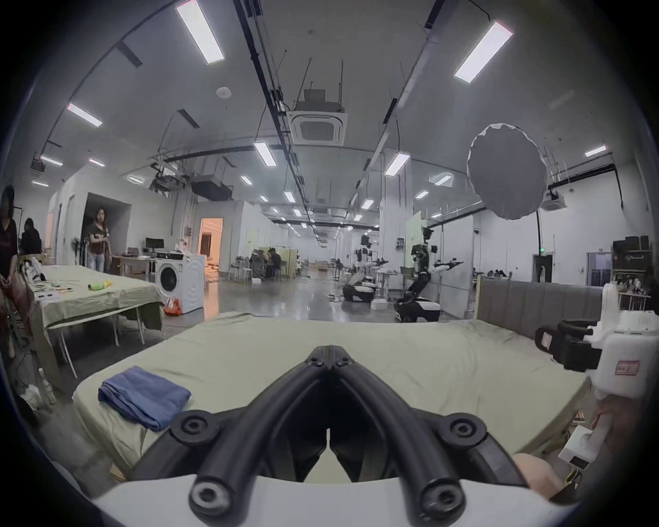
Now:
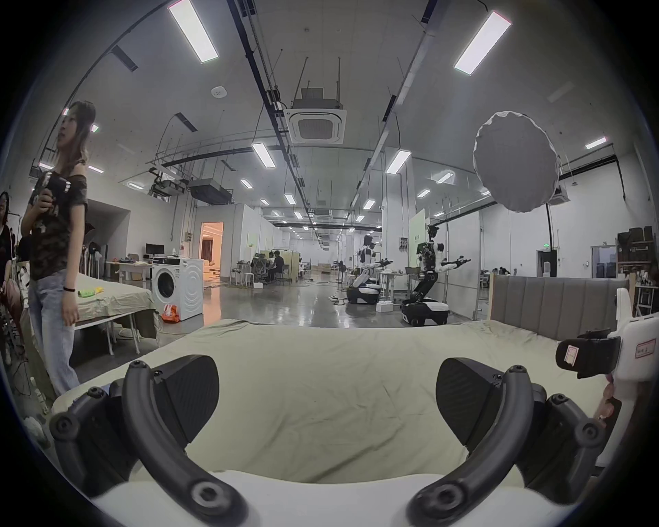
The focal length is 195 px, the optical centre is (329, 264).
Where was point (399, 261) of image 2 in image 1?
[395, 261]
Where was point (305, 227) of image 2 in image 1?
[303, 225]
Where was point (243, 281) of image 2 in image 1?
[241, 276]
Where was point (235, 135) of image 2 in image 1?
[237, 133]
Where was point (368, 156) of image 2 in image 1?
[368, 156]
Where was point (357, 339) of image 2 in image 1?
[350, 332]
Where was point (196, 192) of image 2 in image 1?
[197, 188]
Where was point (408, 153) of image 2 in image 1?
[407, 156]
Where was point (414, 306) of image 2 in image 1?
[407, 305]
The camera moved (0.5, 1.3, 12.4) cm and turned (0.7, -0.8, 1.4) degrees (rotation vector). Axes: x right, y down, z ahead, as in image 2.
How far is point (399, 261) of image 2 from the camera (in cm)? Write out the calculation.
Match in image 1: (395, 261)
Lens distortion: small
Corrected for the turn = (395, 261) rotated by (-0.7, 0.8, -1.4) degrees = (398, 262)
Parallax in x = 398 - 399 = -1 px, too small to triangulate
Estimated depth ≈ 632.9 cm
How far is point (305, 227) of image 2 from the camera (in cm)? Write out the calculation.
Match in image 1: (303, 225)
Lens distortion: small
Corrected for the turn = (303, 225) rotated by (-0.7, 0.8, -1.4) degrees = (305, 228)
Parallax in y = 228 - 227 = 1 px, too small to triangulate
Estimated depth ≈ 856.1 cm
